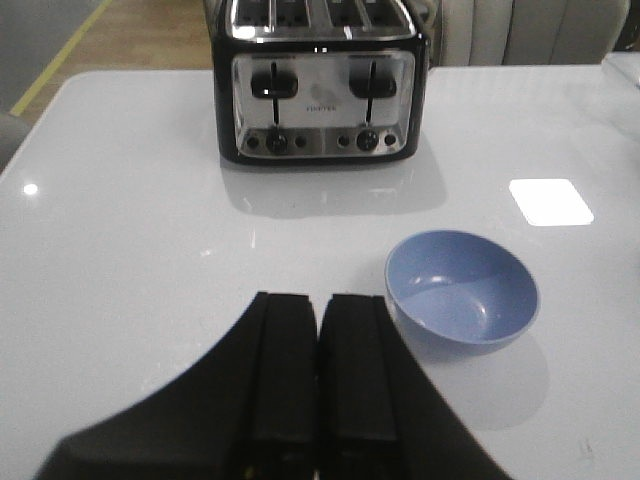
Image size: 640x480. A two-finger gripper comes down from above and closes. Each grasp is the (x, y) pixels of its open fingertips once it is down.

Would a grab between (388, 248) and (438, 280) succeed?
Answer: Yes

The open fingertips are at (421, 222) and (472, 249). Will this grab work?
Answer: No

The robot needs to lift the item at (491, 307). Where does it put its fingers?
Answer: [[361, 279], [412, 300]]

